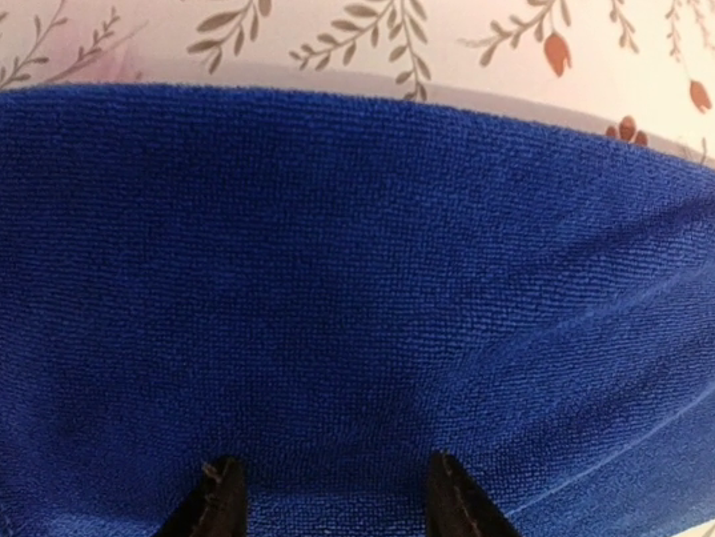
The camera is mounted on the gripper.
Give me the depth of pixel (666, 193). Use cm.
10.0 cm
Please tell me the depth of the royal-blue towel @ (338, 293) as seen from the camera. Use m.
0.088 m
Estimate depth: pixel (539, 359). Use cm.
10.0 cm
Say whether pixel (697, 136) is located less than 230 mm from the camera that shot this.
yes
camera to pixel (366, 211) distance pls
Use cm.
8.6 cm
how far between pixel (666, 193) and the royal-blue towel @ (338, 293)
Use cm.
8.9 cm
